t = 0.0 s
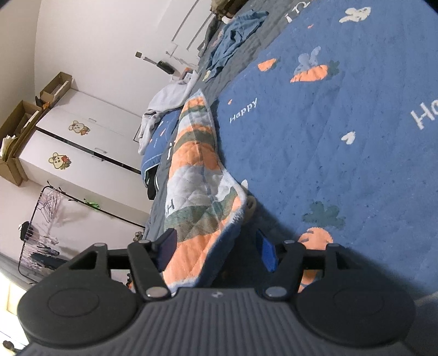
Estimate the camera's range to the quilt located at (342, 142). Roughly 13.2 cm
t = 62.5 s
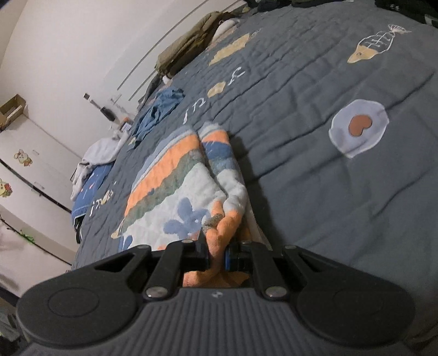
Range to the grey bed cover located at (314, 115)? Roughly 19.4 cm
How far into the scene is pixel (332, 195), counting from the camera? Roughly 13.8 cm
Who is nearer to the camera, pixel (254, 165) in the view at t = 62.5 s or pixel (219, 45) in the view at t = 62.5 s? Pixel (254, 165) in the view at t = 62.5 s
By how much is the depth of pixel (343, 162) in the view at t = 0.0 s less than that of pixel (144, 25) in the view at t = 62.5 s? 109.6 cm
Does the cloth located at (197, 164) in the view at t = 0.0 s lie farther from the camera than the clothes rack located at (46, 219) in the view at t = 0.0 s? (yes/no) No
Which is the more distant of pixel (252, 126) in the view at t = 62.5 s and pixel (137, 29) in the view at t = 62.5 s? Pixel (137, 29) in the view at t = 62.5 s
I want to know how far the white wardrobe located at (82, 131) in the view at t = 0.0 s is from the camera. Roughly 178.5 cm
